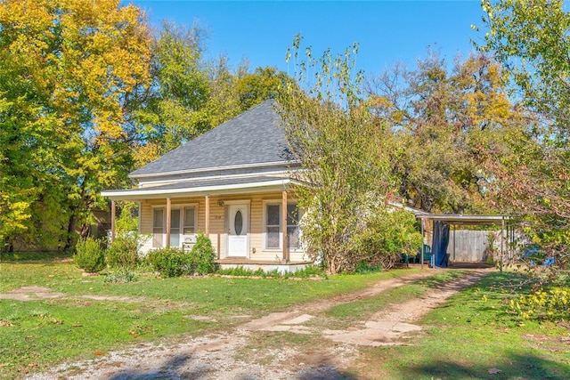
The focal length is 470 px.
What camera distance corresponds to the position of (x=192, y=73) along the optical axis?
33.7 meters

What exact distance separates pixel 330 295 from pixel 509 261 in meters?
4.44

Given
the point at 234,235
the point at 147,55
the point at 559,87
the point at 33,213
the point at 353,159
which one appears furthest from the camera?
the point at 147,55

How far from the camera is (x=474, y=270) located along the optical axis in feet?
66.6

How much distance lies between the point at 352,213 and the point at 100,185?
16974 millimetres

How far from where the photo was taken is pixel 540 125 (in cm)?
957

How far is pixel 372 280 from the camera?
572 inches

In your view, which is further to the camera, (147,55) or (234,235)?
(147,55)

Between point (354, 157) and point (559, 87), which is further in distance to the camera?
point (354, 157)

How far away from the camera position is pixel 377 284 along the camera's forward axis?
13.8 metres

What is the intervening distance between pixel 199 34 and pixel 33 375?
36326 millimetres

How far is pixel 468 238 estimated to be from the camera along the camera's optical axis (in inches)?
1101

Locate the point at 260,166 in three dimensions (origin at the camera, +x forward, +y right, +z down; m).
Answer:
(17.89, -0.93, -0.88)

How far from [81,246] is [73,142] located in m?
10.3

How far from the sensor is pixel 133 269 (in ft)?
56.0

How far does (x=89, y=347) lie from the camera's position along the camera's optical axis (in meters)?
6.07

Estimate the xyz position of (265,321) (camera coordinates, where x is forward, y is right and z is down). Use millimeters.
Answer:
(8117, -329, 2262)

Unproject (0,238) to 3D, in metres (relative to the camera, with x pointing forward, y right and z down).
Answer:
(19.59, -11.79, 2.03)

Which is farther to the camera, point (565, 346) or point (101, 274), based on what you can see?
point (101, 274)

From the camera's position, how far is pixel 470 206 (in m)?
28.1

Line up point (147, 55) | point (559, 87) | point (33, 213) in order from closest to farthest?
point (559, 87)
point (33, 213)
point (147, 55)

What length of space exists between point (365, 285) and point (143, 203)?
11.8 m

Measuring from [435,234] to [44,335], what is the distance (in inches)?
746
